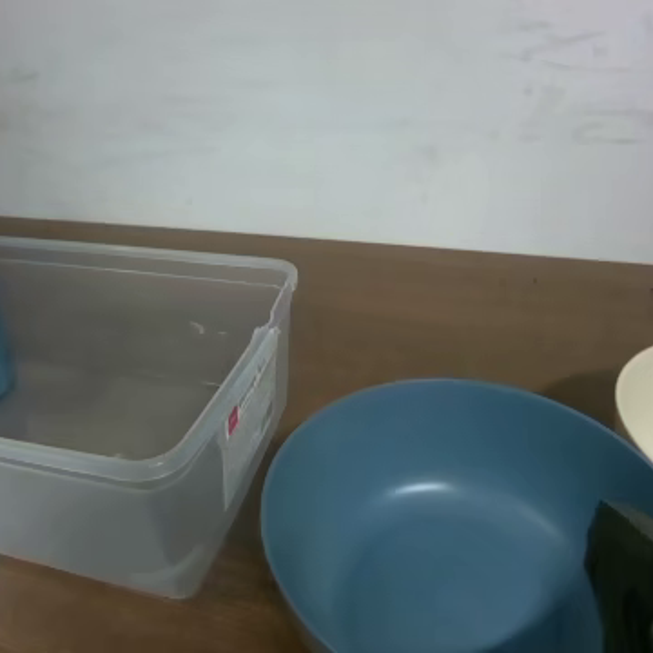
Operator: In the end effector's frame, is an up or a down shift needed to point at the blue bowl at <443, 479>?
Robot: Down
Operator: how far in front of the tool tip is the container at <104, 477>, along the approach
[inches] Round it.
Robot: 4 inches
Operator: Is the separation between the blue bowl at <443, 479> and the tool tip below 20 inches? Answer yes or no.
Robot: Yes
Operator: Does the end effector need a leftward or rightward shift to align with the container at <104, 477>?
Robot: Left
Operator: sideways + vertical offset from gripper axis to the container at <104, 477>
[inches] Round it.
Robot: 3 inches left, 3 inches down
